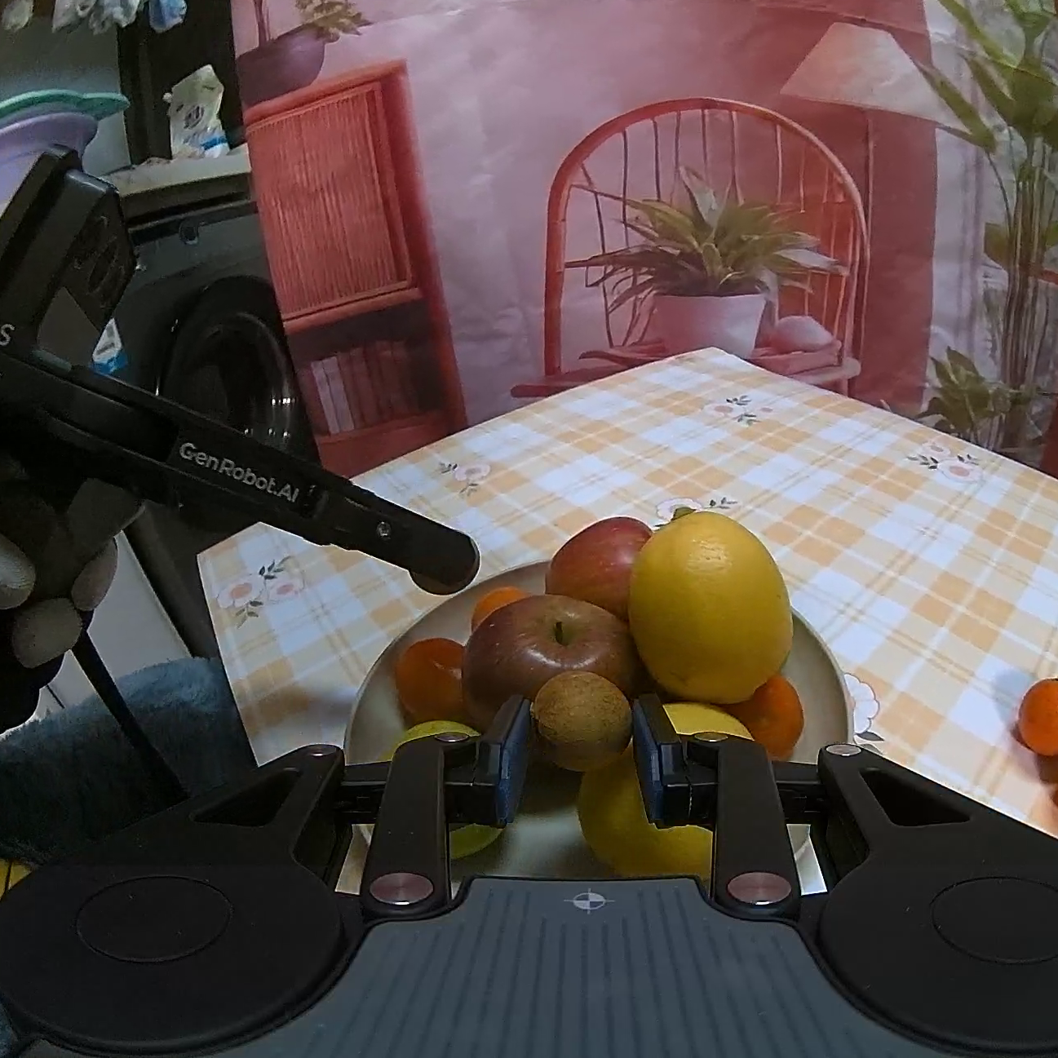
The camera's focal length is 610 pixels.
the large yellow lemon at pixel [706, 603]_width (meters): 0.053
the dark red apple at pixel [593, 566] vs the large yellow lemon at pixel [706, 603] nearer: large yellow lemon
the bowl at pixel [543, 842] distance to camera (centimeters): 20.4
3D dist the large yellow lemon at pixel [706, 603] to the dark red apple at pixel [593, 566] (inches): 2.9
